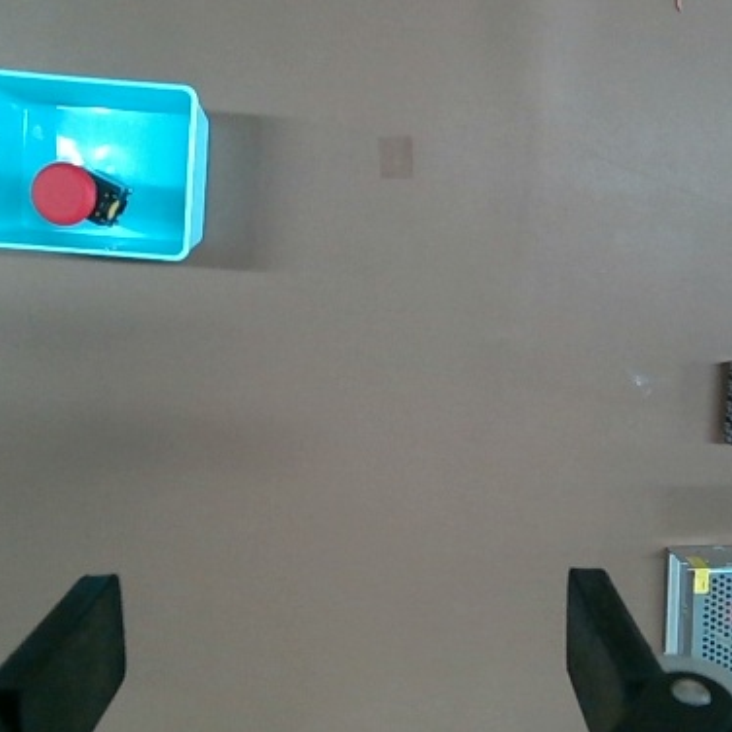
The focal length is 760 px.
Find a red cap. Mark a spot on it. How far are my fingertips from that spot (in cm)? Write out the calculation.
Where the fingertips would meet: pixel (350, 589), depth ≈ 16.4 cm
Red cap: pixel (65, 189), depth ≈ 45.5 cm
Ahead = object depth − fingertip depth = 45.5 − 16.4 = 29.1 cm
Right of the fingertips ≈ -19.1 cm
Down from the fingertips ≈ -13.2 cm
Total distance = √(ahead² + right² + down²) = √(29.1² + (-19.1)² + (-13.2)²) = 37.2 cm
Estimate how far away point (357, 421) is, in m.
0.560
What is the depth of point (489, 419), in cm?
56.5
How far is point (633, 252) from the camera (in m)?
0.556
